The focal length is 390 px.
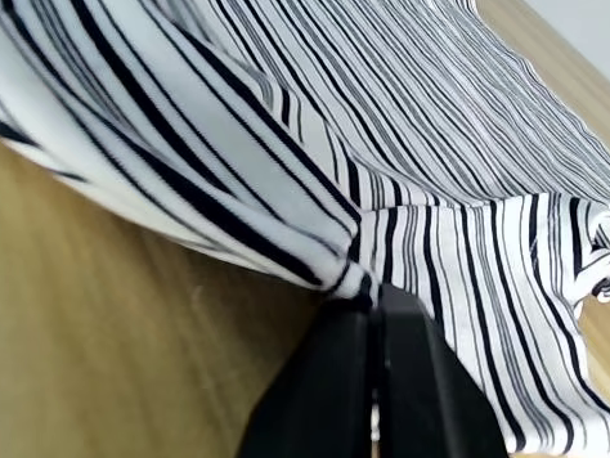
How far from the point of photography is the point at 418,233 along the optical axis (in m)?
0.159

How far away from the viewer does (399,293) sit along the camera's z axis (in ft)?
0.269

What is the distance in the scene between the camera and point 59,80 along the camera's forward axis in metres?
0.146

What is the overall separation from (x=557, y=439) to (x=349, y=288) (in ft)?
0.354

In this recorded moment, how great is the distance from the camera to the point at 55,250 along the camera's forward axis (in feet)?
0.376

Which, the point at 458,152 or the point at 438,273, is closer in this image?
the point at 438,273

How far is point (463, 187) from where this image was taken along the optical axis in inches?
8.32

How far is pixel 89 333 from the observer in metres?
0.104

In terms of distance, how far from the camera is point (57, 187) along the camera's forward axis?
5.06 inches

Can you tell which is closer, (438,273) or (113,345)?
(113,345)

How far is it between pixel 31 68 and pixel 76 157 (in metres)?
0.039

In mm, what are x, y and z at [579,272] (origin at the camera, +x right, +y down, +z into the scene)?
(135, 21, 181)

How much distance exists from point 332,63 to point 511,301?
0.549 ft

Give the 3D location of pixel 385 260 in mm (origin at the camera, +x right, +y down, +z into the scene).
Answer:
(30, 12, 141)

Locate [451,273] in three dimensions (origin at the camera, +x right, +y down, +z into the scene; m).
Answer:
(0.059, 0.018, 0.153)

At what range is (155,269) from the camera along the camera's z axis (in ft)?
0.384

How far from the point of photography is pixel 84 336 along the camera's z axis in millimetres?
104

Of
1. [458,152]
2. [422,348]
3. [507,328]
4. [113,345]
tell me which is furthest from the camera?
[458,152]

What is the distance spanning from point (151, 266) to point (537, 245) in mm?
167

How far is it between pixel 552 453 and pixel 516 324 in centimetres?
4.7

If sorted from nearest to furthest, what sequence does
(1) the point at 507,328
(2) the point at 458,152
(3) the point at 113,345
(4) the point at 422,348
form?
1. (4) the point at 422,348
2. (3) the point at 113,345
3. (1) the point at 507,328
4. (2) the point at 458,152

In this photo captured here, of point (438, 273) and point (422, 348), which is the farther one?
point (438, 273)

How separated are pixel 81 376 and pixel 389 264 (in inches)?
3.88
